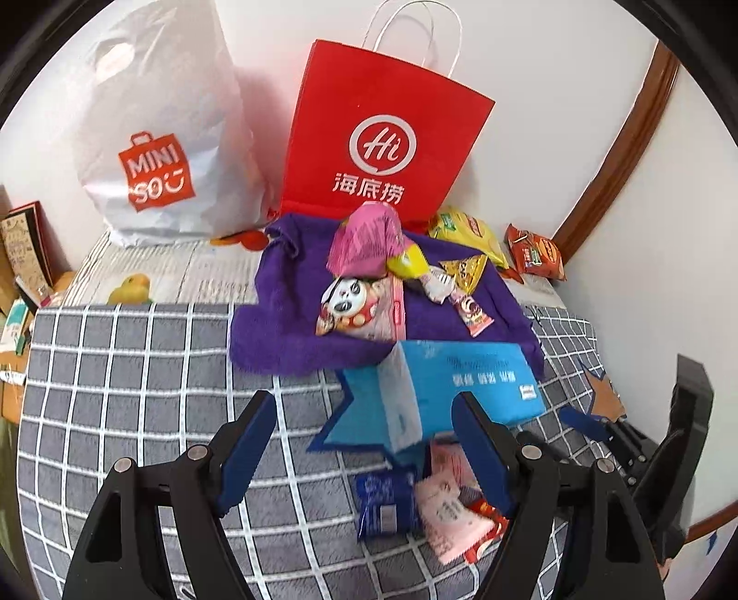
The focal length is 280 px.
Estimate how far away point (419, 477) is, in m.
0.218
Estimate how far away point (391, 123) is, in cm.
27.5
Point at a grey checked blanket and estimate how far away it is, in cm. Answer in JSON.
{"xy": [144, 384], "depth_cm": 18.9}
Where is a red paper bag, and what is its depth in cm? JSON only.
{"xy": [383, 128], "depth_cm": 28.1}
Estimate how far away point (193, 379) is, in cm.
20.8
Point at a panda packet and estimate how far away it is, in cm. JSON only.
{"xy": [362, 309], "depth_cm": 25.7}
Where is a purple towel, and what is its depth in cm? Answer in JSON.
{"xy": [272, 336], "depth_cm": 22.4}
